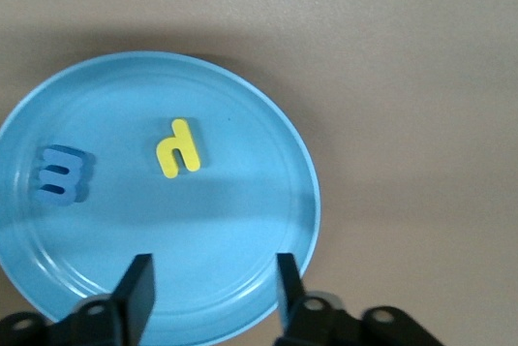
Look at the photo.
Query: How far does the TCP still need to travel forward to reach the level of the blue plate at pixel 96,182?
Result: 7.6 cm
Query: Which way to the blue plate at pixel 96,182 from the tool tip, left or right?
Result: left
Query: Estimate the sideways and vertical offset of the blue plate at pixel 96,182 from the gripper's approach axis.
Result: 7.9 cm left, 2.0 cm up
